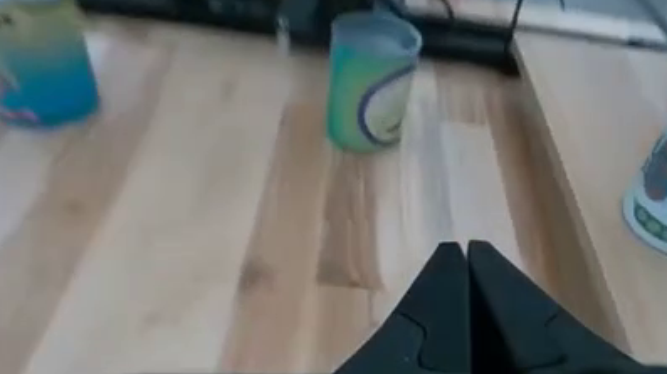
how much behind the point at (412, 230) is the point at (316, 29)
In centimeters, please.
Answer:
16.0 centimeters farther.
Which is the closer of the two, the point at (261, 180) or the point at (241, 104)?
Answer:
I'd say the point at (261, 180).
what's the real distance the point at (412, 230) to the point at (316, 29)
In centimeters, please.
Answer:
It comes to 25.2 centimeters.
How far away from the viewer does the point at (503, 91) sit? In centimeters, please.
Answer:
The depth is 50.5 centimeters.
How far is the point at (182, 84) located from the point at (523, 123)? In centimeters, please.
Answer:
Estimated: 29.8 centimeters.
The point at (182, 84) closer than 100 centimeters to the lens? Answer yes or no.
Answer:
Yes.
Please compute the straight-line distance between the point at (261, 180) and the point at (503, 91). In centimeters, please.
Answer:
Close to 25.8 centimeters.
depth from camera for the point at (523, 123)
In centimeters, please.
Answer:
Depth: 46.8 centimeters.
